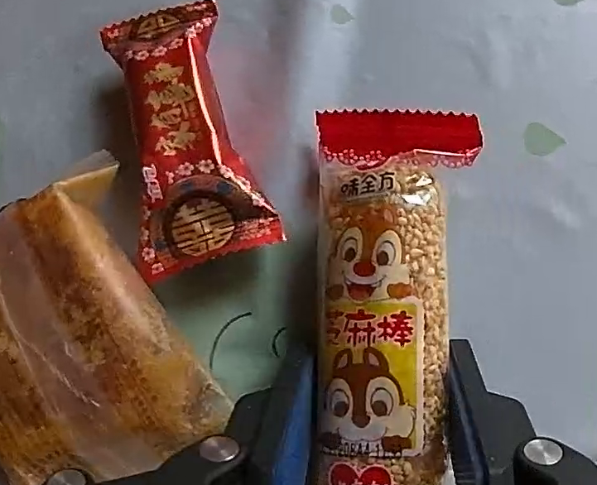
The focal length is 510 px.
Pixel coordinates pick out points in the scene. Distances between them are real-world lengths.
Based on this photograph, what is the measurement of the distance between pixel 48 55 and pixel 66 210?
76mm

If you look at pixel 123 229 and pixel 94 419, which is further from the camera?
pixel 123 229

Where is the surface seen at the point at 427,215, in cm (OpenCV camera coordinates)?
(2.8, -0.6, 10.8)

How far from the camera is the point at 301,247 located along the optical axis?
0.13 m

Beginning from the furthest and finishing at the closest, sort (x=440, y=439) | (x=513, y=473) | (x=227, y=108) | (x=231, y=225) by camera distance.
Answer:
(x=227, y=108)
(x=231, y=225)
(x=440, y=439)
(x=513, y=473)

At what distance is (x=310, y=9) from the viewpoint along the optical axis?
150 millimetres

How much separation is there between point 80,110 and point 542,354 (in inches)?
5.96

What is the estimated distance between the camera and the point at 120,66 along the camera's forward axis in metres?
0.14

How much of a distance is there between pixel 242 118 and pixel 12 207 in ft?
0.22

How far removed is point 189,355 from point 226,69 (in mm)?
84

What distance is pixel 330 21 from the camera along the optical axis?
0.487ft

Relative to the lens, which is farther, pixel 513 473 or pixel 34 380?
pixel 34 380

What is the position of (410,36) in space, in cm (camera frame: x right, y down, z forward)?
(3.3, -6.4, 14.6)

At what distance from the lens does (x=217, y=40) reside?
0.15 m

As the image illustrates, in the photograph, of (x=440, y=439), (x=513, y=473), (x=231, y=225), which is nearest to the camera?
(x=513, y=473)

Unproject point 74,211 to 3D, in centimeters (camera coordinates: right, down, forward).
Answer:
(-5.3, -0.7, 11.1)

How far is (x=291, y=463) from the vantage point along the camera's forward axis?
84 mm

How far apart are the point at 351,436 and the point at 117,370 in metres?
0.05

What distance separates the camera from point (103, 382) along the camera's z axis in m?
0.11

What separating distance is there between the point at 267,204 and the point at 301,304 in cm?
2.6

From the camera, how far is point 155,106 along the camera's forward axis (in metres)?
0.13

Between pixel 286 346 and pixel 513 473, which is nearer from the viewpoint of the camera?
pixel 513 473

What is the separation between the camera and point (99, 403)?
4.14 inches
